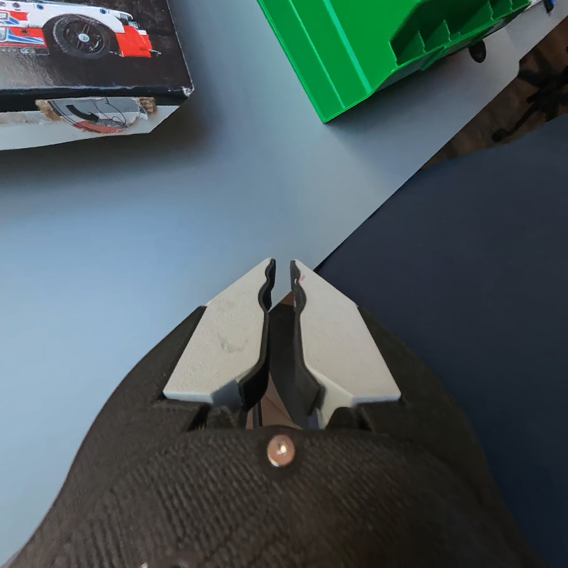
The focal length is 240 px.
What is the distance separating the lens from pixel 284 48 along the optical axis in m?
0.219

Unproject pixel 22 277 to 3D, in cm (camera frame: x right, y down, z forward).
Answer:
(-17.5, -0.4, 15.9)

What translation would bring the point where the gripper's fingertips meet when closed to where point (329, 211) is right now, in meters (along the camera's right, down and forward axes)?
(0.045, -0.057, 0.085)

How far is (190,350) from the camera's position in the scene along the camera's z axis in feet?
0.252

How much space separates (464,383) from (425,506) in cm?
12.9

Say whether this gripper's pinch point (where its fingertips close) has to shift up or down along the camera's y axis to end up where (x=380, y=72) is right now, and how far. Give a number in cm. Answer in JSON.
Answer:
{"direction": "up", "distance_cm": 14.2}

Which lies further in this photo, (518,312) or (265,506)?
(518,312)

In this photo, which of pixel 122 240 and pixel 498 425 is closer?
pixel 498 425

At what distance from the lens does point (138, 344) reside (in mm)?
182

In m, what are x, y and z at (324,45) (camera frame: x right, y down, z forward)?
(0.033, -0.195, 0.194)

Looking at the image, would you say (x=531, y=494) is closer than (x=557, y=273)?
Yes

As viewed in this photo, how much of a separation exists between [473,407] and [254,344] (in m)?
0.140

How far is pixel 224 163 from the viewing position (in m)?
0.204

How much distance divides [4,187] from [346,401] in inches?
9.44

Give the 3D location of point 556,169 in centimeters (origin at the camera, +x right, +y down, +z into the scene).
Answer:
(18.3, -7.7, 16.0)

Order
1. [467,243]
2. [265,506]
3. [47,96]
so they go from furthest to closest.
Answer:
1. [467,243]
2. [47,96]
3. [265,506]

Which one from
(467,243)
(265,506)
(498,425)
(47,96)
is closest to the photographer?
(265,506)

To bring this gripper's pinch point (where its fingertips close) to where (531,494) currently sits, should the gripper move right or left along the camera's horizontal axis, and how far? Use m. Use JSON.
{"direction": "right", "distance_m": 0.116}

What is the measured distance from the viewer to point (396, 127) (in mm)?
266

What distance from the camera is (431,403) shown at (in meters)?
0.062

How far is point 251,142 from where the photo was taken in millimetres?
211

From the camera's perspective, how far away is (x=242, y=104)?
20.9 centimetres

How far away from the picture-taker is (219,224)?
0.664 feet

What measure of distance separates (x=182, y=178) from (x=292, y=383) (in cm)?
20.9

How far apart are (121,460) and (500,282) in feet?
0.666

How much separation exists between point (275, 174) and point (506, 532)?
0.764 ft

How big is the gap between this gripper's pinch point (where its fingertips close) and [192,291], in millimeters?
89
